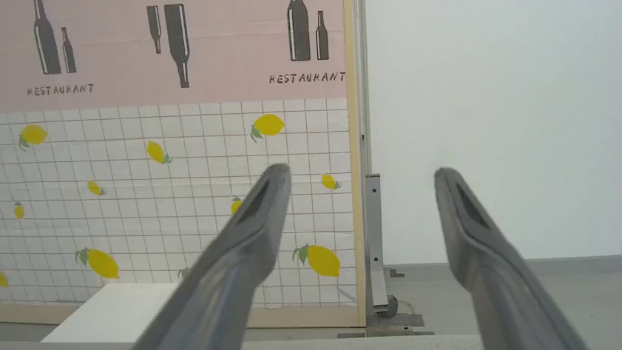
The actual distance between the plain white panel at (x=580, y=101) and point (x=366, y=110) is close to 20.0 in.
Judging by eye, the plain white panel at (x=580, y=101) is 30.9 in from the camera.
From the camera's viewpoint, the closer of point (x=366, y=110) and point (x=331, y=83) is point (x=331, y=83).
Along the camera's viewing axis, point (x=443, y=106) is 33.1 in out.
